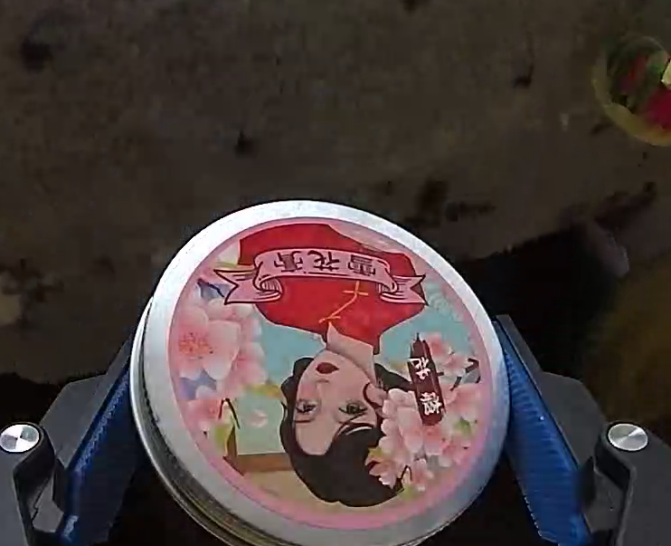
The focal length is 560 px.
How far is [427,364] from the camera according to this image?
0.097 m

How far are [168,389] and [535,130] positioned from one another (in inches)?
6.97

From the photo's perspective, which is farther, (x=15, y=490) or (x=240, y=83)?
(x=240, y=83)

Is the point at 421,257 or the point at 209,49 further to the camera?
the point at 209,49

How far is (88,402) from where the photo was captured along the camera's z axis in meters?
0.087

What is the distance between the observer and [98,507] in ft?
0.251

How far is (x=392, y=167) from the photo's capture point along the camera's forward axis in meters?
0.194

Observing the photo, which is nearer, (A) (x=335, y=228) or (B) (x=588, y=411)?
(B) (x=588, y=411)

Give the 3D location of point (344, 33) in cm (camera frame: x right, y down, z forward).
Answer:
(0.3, -6.4, 14.0)

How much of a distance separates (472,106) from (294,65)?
6.9 cm

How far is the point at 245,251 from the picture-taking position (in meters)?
0.097

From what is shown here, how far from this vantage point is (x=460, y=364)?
99mm

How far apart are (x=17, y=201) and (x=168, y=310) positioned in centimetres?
9.1

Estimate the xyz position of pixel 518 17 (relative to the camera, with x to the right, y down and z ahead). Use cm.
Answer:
(5.8, -7.7, 15.3)

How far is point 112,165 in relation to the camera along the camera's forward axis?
0.146m

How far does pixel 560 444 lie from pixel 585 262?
0.516 meters

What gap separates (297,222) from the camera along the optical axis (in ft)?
0.342

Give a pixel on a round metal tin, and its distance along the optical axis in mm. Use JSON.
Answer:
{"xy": [319, 379], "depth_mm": 89}
